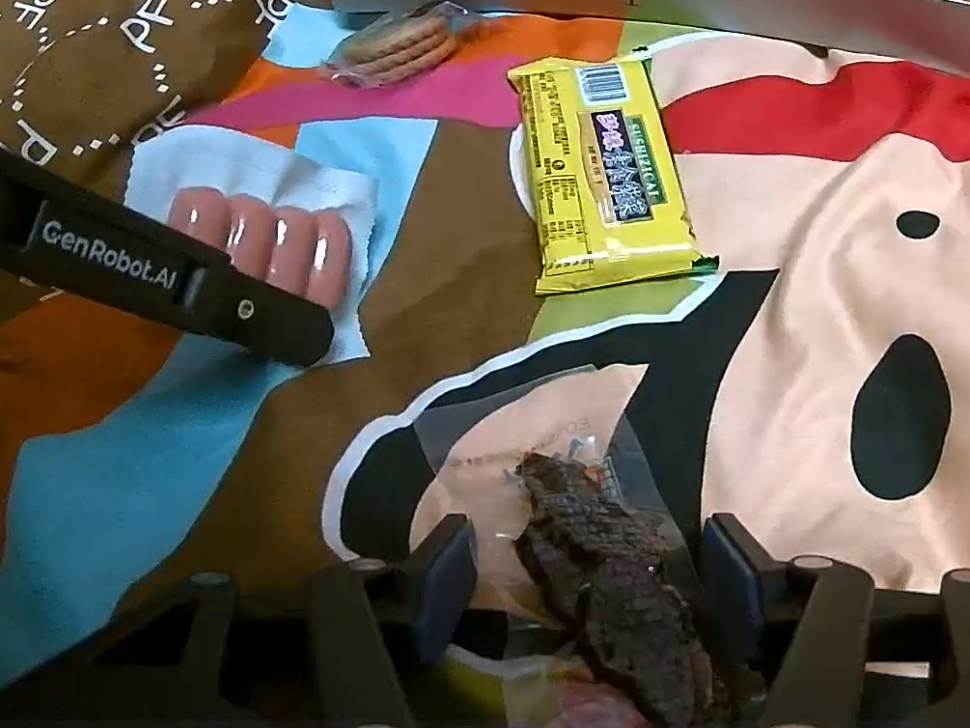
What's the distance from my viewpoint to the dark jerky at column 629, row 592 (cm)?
Depth: 12.4 cm.
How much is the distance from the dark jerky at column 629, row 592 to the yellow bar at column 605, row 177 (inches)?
Straight line: 6.1 in.
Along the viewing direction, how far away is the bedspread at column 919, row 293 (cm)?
19.2 cm.
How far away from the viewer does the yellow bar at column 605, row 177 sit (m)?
It's about 0.239 m away.
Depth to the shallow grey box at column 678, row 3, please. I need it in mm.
Its depth is about 268 mm.
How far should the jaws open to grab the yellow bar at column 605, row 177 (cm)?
Somewhere near 5.1 cm.
